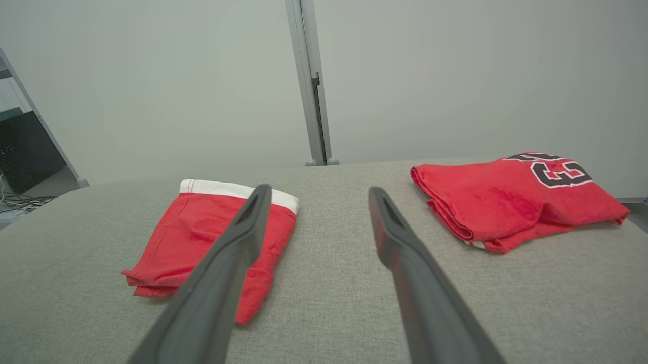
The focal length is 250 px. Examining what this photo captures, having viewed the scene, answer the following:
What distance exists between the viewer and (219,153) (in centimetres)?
84.9

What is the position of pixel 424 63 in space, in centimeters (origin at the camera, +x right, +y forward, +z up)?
(26.2, 62.5, 29.3)

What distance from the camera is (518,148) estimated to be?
2.275 feet

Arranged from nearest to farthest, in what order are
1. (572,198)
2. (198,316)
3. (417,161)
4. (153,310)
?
(198,316)
(153,310)
(572,198)
(417,161)

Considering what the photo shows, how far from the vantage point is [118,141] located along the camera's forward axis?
0.89 meters

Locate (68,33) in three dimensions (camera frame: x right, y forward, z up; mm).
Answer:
(-767, 707, 440)

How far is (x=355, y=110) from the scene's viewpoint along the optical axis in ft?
2.35

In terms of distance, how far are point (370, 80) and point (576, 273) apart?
579 millimetres

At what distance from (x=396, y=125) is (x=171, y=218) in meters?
0.61

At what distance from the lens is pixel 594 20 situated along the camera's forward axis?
51.7 centimetres

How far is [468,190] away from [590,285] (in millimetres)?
140

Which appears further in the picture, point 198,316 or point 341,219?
point 341,219

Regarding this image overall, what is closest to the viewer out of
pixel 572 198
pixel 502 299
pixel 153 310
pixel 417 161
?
pixel 502 299

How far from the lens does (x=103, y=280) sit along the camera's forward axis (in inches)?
11.43

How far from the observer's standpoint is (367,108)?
2.318ft

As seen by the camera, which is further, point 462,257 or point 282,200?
point 282,200

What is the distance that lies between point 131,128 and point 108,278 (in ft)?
2.46

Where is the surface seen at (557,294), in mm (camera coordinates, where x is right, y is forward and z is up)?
(210, 211, -104)

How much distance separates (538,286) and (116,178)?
128.4 centimetres

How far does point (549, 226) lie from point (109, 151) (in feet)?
4.11

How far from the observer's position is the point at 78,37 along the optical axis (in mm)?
710

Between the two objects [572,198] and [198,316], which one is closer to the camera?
[198,316]

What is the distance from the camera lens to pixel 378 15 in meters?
0.59
